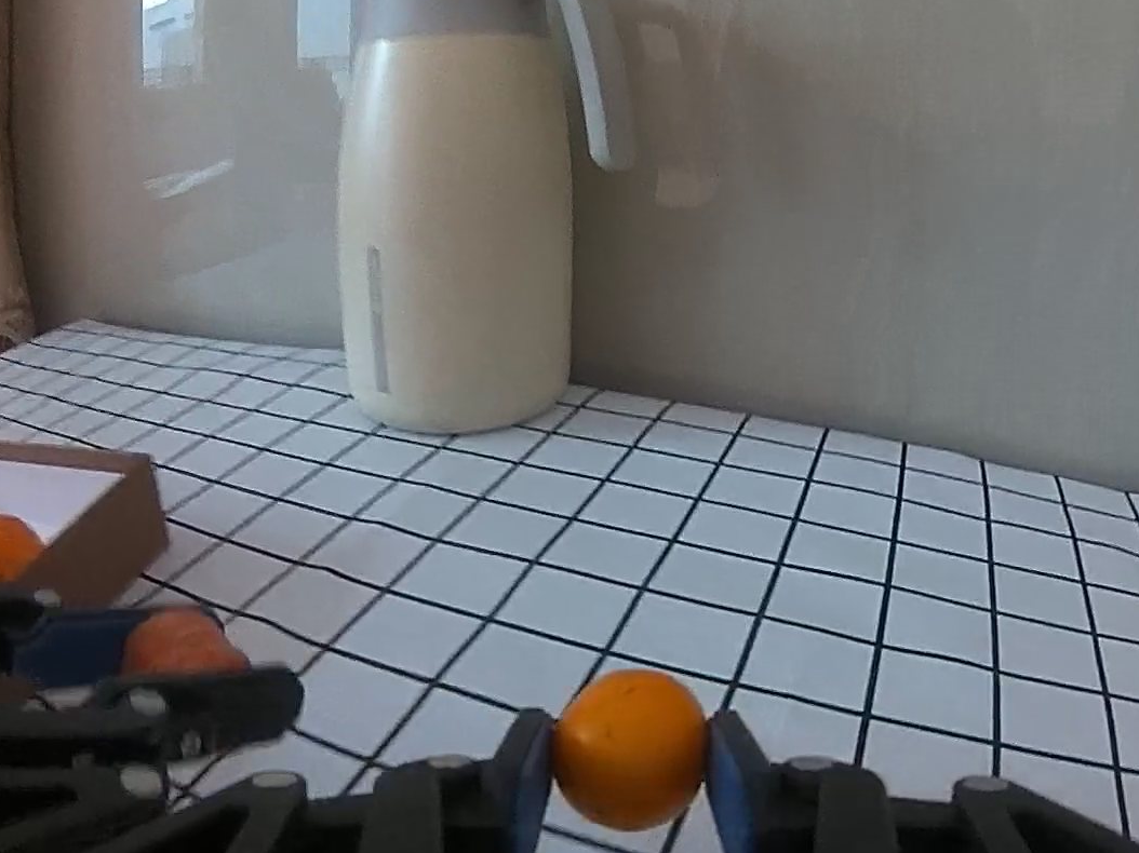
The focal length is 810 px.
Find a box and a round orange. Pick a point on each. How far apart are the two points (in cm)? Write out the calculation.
Box: pixel (94, 509), depth ≈ 27.2 cm
Round orange: pixel (628, 742), depth ≈ 13.3 cm
Offset in the image plane ≈ 22.1 cm
Depth offset = 27.2 - 13.3 = 13.9 cm
Straight-line distance = sqrt(offset in the image plane^2 + depth offset^2) = sqrt(22.1^2 + 13.9^2) = 26.1 cm
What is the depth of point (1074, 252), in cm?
37.9
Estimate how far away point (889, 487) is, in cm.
40.6
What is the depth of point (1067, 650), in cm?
29.4
